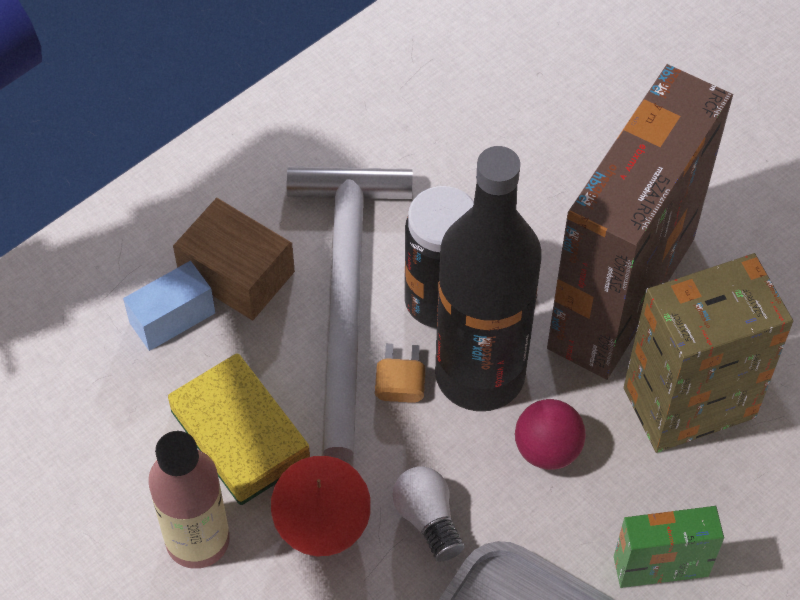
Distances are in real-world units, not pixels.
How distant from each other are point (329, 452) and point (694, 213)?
36.4 cm

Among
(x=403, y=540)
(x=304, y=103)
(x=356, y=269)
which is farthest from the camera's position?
(x=304, y=103)

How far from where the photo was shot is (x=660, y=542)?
132.3 cm

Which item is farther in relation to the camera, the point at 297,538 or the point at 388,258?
the point at 388,258

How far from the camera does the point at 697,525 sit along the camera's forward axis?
133.0 cm

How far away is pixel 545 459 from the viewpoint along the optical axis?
1.40 m

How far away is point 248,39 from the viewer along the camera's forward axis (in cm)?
256.5

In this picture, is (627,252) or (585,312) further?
(585,312)

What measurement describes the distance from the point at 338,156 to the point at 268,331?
190 mm

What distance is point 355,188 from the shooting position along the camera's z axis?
61.05 inches

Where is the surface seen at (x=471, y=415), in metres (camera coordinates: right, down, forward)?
(0.059, 0.095, 1.464)

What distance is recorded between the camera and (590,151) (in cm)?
160.1

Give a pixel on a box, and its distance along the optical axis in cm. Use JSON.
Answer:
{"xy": [668, 546], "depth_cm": 132.5}

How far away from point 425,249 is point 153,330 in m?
0.24

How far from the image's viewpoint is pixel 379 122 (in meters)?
1.62

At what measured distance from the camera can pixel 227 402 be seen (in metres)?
1.44

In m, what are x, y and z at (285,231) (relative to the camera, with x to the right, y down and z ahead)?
(-0.100, -0.060, 1.556)

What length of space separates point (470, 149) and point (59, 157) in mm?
1011
